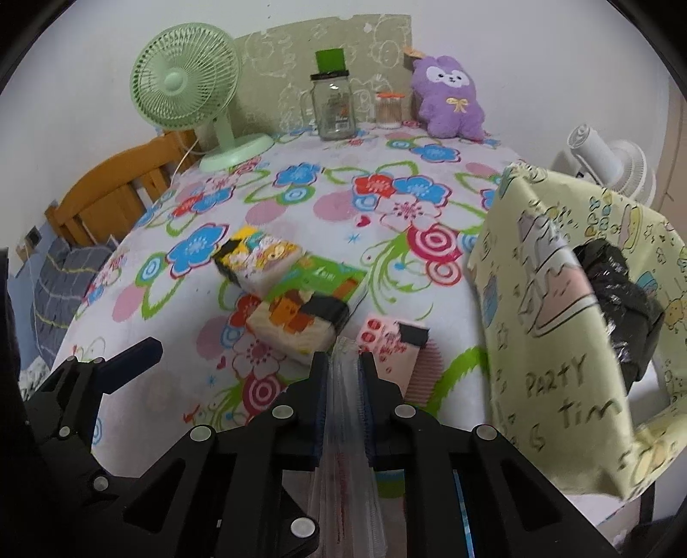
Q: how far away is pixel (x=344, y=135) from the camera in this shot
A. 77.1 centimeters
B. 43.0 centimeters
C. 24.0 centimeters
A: B.
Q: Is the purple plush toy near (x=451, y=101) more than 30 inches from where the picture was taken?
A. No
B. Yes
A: A.
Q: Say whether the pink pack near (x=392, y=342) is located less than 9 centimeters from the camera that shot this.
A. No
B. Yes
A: A.
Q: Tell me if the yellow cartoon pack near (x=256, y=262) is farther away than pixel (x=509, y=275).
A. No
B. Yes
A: B.
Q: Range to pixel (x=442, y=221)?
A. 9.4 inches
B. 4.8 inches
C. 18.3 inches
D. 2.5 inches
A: A.
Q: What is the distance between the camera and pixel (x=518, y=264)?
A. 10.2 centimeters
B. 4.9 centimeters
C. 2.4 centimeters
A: A.
